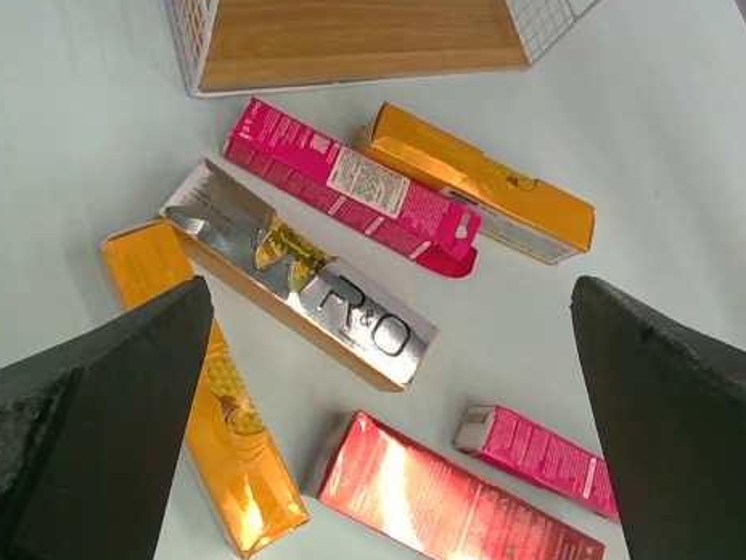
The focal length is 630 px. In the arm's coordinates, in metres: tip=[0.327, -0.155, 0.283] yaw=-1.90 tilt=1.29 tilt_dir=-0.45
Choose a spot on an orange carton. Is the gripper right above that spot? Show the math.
Orange carton: pixel (528, 214)
Spot straight below the gripper: (236, 396)
Offset right in the picture ≈ 0.199 m
Offset up in the picture ≈ 0.137 m
Picture right, in the arm's axes = (cos(yaw), sin(yaw)) = (cos(-1.90), sin(-1.90)) = (-0.323, -0.946)
Picture up, in the arm's axes = (-sin(yaw), cos(yaw)) = (0.946, -0.323)
Move = offset right × picture right + offset up × picture up = 0.199 × (-0.323, -0.946) + 0.137 × (0.946, -0.323) = (0.065, -0.233) m
Target = tip + move = (0.327, -0.155) + (0.065, -0.233) = (0.392, -0.388) m
Distance to move = √(0.065² + (-0.233)²) = 0.242 m
Lined up (within 0.02 m)? 0.242 ≥ 0.02, so no
